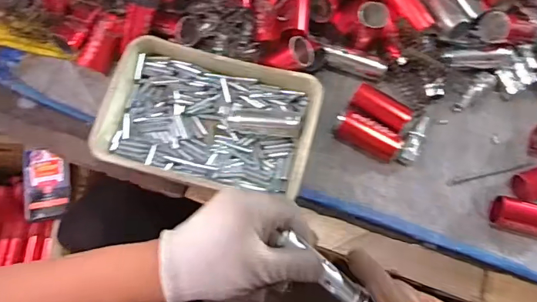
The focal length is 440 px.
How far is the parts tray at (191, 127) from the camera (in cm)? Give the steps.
Endpoints: (100, 102), (309, 153)
Physical size: about 21.6 cm
Apparent size = sqrt((309 - 100)^2 + (153 - 102)^2) = 215 px
Depth = focal length * physical size / apparent size = 440 * 21.6 / 215 = 44.2 cm
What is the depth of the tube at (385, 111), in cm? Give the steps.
Endpoints: (354, 92), (410, 123)
Physical size: about 6.6 cm
Apparent size = sqrt((410 - 354)^2 + (123 - 92)^2) = 64 px
Depth = focal length * physical size / apparent size = 440 * 6.6 / 64 = 45.4 cm
